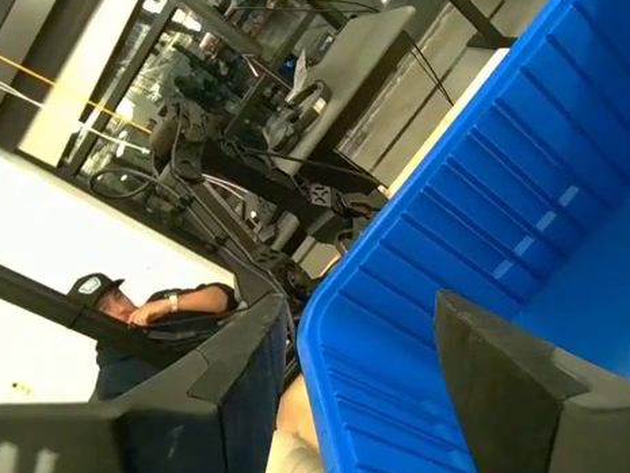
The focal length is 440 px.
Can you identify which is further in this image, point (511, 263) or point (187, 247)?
point (187, 247)

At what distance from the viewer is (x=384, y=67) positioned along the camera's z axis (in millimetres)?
969

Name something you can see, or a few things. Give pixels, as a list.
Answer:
- person (155, 309)

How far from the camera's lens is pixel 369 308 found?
442mm

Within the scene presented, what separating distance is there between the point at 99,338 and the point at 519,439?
2.439ft

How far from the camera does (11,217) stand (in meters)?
3.136

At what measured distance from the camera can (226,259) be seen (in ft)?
1.732

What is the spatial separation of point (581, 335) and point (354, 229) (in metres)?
0.355

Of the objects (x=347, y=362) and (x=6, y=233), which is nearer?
(x=347, y=362)

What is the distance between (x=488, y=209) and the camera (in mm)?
421

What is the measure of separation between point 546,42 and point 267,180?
387 mm

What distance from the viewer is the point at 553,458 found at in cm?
6.0

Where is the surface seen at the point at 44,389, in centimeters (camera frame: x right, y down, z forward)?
(-175.9, 99.4, 287.5)

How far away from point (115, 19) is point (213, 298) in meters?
2.543

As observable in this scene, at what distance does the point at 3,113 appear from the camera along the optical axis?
3174 mm

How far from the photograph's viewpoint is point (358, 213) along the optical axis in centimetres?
70.1

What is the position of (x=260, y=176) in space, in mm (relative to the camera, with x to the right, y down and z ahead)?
(-77, -85, 631)

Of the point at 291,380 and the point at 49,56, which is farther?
the point at 49,56
